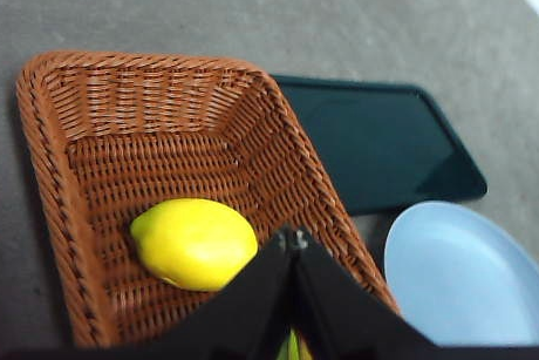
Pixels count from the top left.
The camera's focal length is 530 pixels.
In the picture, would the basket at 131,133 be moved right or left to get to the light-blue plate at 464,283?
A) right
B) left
A) right
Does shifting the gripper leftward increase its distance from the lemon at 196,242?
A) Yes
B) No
B) No
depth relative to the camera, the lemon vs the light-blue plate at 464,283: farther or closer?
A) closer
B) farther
A) closer
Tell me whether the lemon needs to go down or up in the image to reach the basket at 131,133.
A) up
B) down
A) up
